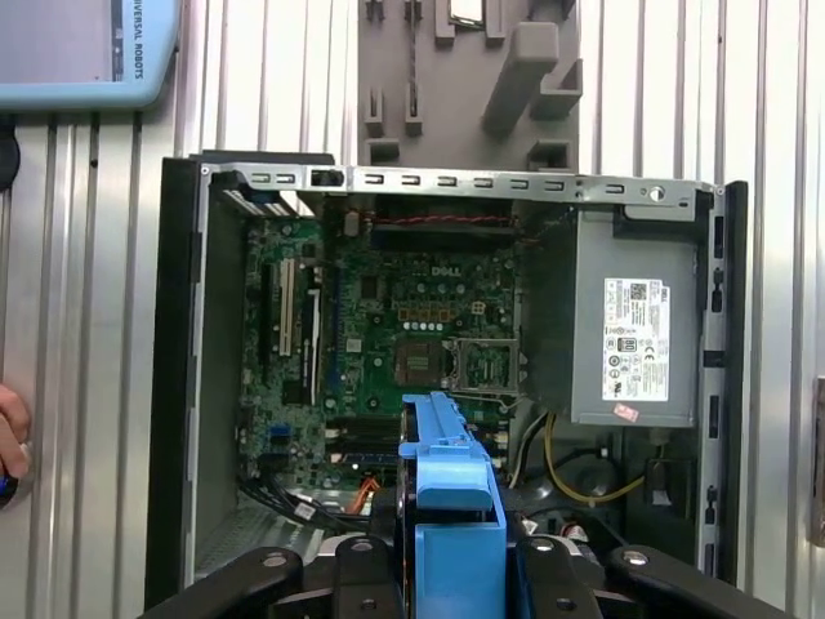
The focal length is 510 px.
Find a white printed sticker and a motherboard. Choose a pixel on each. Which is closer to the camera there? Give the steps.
White printed sticker: at (637, 303), depth ≈ 32.5 cm
Motherboard: at (356, 325), depth ≈ 46.3 cm
Comparison: 32.5 < 46.3
Answer: white printed sticker
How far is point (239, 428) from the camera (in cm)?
45.0
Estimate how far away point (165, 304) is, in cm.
30.5
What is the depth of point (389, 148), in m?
0.449
